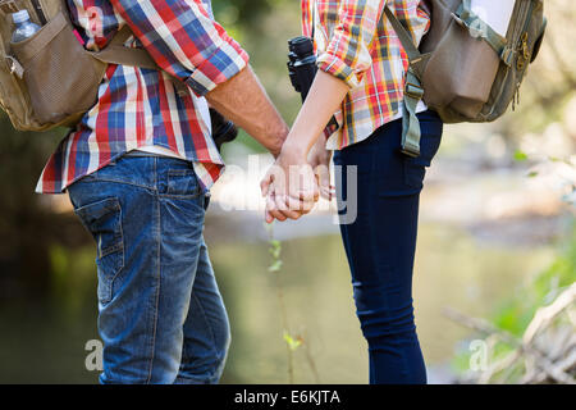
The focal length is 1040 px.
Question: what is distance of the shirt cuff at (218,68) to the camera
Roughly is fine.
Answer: ~7 feet.

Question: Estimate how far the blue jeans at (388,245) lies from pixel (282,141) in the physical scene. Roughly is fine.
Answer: ~1 foot.

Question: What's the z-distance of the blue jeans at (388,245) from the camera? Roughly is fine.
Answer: ~7 feet.

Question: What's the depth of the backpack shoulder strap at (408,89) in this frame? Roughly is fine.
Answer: ~7 feet.

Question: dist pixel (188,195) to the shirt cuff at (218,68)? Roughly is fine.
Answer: ~1 foot.

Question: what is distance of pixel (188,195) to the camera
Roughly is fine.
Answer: ~7 feet.

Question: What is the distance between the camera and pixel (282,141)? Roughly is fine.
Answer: ~8 feet.

